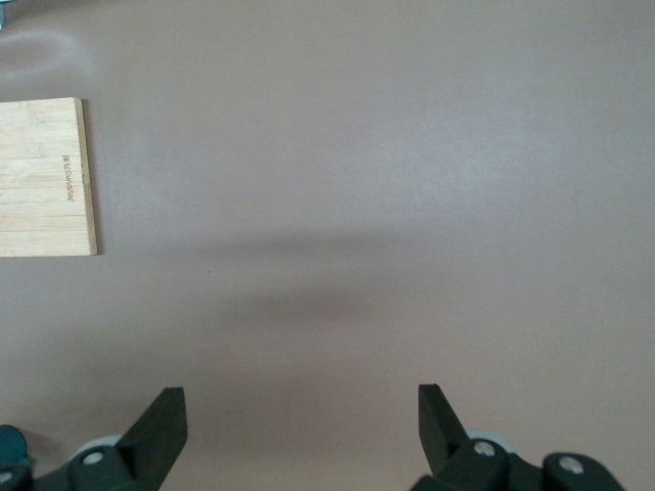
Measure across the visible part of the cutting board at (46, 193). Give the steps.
True size ~ 23.6 cm
Opposite edges: (45, 101), (48, 255)
Apparent size = sqrt((48 - 45)**2 + (255 - 101)**2) = 154 px
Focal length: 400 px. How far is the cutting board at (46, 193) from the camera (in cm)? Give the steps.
Distance from the camera = focal length * true size / apparent size = 400 * 23.6 / 154 = 61.3 cm
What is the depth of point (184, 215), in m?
0.596
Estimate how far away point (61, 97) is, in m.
0.600
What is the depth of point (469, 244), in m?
0.540
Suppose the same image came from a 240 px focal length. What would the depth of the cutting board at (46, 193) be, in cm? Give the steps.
Distance from the camera = focal length * true size / apparent size = 240 * 23.6 / 154 = 36.8 cm
